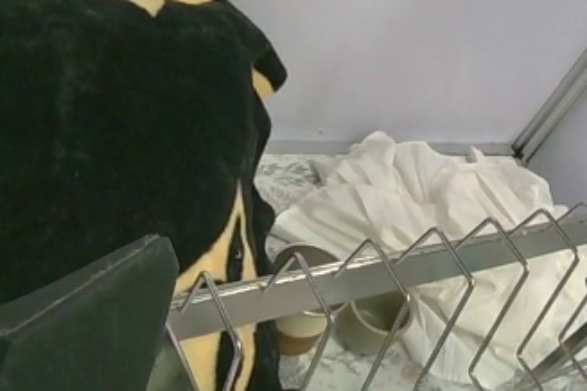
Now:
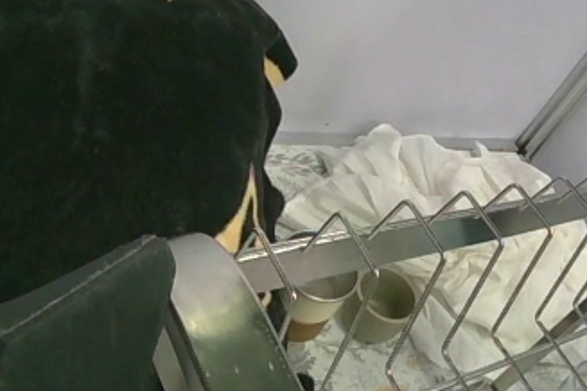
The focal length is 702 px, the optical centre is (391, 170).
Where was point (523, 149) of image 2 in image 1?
[519, 153]
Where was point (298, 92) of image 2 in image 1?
[290, 100]
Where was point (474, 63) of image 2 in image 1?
[468, 69]
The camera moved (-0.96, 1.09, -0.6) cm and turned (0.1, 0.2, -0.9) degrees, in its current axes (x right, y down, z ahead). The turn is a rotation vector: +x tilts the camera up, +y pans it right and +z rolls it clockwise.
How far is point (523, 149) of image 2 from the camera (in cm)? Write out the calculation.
In image 1: (519, 153)
Lens distortion: small
Corrected for the turn = (519, 153) rotated by (-0.1, -0.2, 0.9) degrees = (517, 156)
Disparity in y = 156 − 149 = 7 px, too small to triangulate
Depth ≈ 110.6 cm
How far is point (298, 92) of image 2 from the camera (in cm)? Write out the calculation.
In image 1: (290, 100)
Lens distortion: small
Corrected for the turn = (290, 100) rotated by (-0.1, -0.2, 0.9) degrees = (289, 100)
Disparity in x = 289 − 298 = -9 px, too small to triangulate
Depth ≈ 83.2 cm
